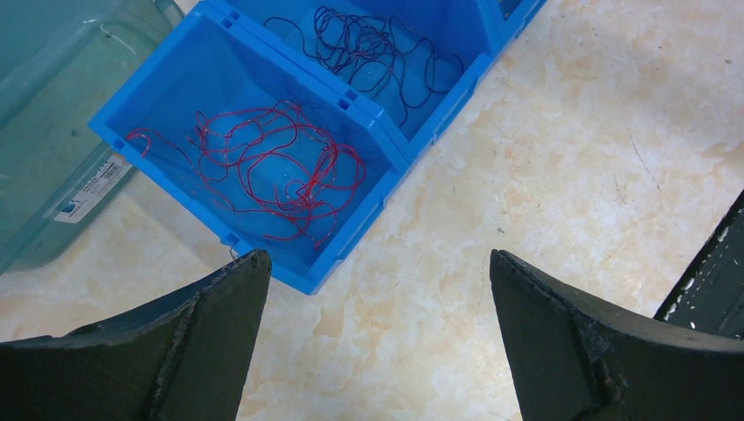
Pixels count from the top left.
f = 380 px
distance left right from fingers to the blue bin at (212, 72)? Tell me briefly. Approximately 17.0 centimeters to the left.
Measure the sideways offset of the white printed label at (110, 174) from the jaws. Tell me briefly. Maybe 27.7 centimeters to the left.
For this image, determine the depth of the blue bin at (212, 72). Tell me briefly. 38.6 centimeters or so.
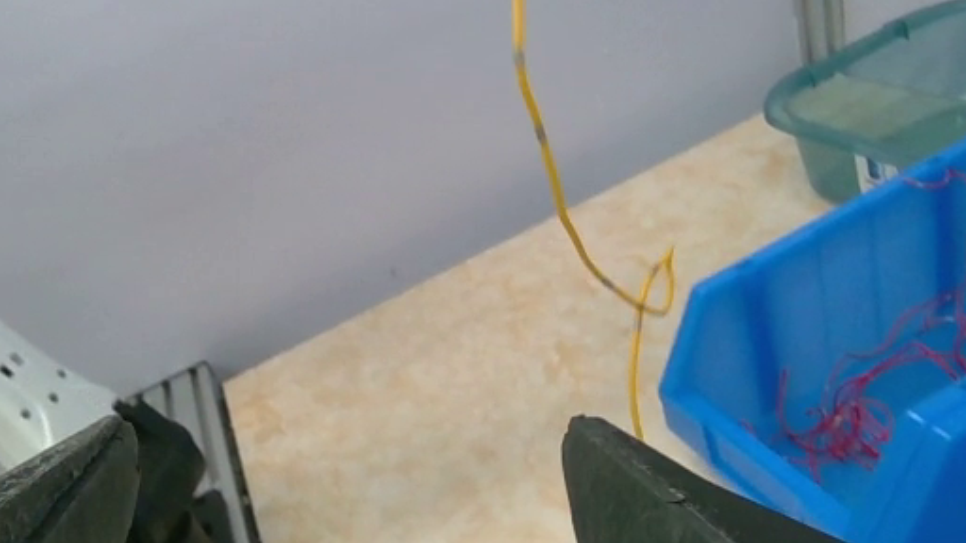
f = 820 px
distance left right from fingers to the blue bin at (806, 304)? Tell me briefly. Approximately 25.8 centimeters to the right.
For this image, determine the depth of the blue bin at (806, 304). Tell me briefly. 47.8 centimeters or so.
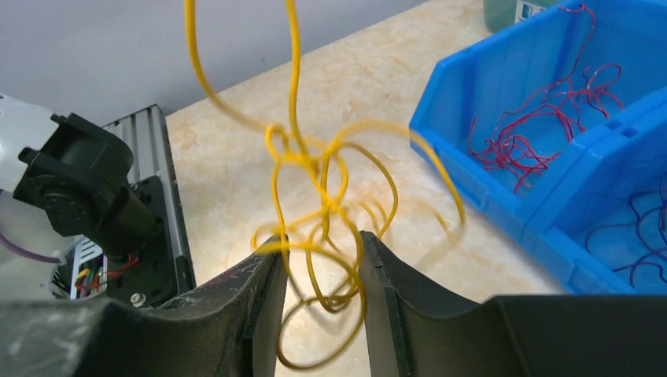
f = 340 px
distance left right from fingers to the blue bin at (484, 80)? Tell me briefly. Approximately 15.9 centimeters to the right.
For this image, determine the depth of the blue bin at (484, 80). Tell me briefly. 34.5 centimeters or so.
